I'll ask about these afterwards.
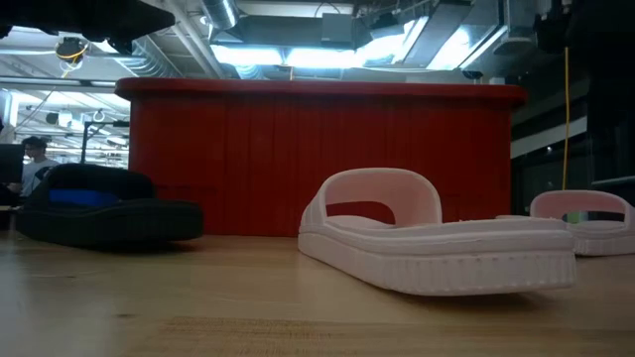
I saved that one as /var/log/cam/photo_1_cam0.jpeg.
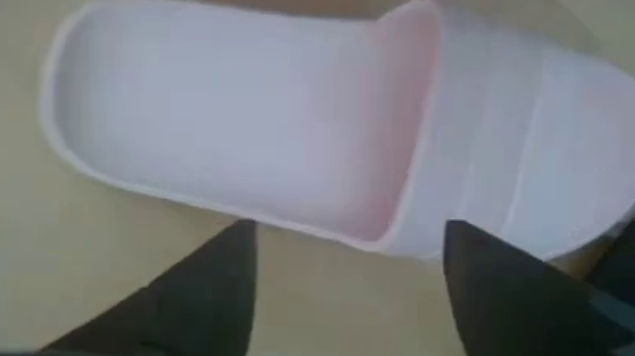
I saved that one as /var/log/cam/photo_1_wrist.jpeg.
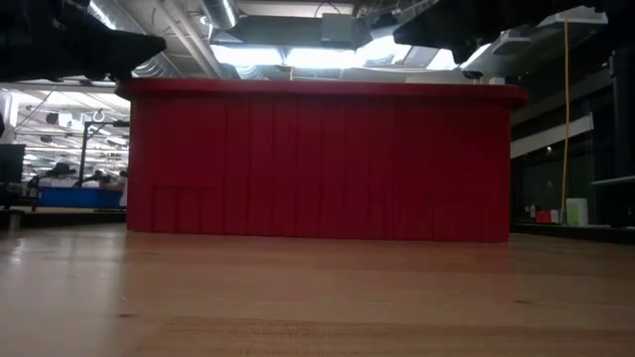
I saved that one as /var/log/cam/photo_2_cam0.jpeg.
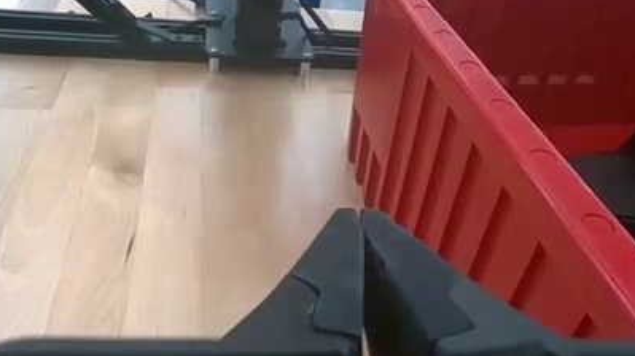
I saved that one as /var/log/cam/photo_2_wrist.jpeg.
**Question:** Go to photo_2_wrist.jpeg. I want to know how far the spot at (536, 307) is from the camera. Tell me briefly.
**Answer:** The depth of the spot at (536, 307) is 198 millimeters.

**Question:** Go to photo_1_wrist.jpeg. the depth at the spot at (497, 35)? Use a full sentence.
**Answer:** The distance between the lens and the spot at (497, 35) is 178 millimeters.

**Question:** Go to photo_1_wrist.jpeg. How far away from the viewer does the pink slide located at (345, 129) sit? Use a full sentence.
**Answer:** The estimated depth of the pink slide located at (345, 129) from the camera is 223 millimeters.

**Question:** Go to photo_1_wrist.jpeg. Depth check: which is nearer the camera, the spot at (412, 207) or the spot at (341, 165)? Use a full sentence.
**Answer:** Looking at the spot at (412, 207) and the spot at (341, 165), the camera sits closer to the spot at (412, 207).

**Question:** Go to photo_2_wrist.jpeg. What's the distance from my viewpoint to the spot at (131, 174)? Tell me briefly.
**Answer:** The depth of the spot at (131, 174) is 437 millimeters.

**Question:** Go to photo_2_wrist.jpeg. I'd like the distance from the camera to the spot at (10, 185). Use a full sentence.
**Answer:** Along the camera's viewing axis, the spot at (10, 185) is 407 millimeters out.

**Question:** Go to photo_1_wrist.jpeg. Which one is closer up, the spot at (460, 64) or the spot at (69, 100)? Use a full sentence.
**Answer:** Out of the spot at (460, 64) and the spot at (69, 100), closest to the camera is the spot at (460, 64).

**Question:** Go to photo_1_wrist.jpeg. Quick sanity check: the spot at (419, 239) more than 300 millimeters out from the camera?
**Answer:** no

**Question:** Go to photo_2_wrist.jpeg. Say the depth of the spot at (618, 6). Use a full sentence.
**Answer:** The estimated depth of the spot at (618, 6) from the camera is 480 millimeters.

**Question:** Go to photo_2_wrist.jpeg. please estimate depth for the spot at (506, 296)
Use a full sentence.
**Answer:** The spot at (506, 296) lies at roughly 221 millimeters from the camera.

